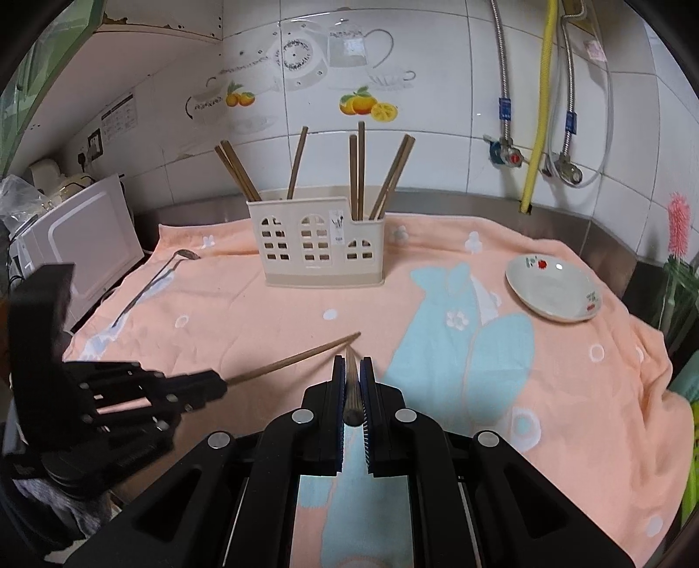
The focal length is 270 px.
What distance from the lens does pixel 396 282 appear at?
41.9 cm

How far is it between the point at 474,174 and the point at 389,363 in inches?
14.63

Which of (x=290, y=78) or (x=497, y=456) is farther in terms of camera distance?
(x=290, y=78)

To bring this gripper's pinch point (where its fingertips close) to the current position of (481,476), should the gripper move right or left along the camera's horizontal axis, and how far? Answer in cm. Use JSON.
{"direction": "right", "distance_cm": 3.5}

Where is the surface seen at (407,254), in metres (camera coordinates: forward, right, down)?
(0.482, 0.108, -0.079)

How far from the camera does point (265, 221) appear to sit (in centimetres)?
35.7

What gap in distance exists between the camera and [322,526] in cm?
15.7

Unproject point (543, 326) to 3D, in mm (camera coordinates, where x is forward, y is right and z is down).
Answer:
(311, 280, 41)

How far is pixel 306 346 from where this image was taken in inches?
12.57

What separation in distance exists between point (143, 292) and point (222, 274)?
177 millimetres

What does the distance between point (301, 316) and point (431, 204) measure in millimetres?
298

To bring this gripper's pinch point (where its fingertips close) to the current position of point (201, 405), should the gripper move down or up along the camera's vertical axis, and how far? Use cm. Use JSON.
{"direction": "down", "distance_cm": 3.9}

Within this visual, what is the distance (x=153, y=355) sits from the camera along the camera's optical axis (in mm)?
303

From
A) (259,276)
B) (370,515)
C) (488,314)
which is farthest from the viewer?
(259,276)

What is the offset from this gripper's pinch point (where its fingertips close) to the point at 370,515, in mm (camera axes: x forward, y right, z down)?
(34, 17, 139)

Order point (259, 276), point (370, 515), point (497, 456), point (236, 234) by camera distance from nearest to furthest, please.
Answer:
point (497, 456) → point (370, 515) → point (259, 276) → point (236, 234)

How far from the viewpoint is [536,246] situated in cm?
41.1

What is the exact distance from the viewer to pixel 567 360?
25.6 cm

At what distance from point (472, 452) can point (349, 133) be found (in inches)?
18.96

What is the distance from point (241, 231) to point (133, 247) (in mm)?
318

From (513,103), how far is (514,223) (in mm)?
233

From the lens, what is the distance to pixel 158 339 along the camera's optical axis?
1.072 feet

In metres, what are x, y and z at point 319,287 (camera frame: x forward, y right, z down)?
(0.413, -0.045, -0.015)

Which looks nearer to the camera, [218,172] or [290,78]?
[290,78]

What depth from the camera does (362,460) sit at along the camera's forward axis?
0.21m

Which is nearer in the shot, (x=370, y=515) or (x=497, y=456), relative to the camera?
(x=497, y=456)

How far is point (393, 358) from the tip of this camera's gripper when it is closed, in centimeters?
17.9
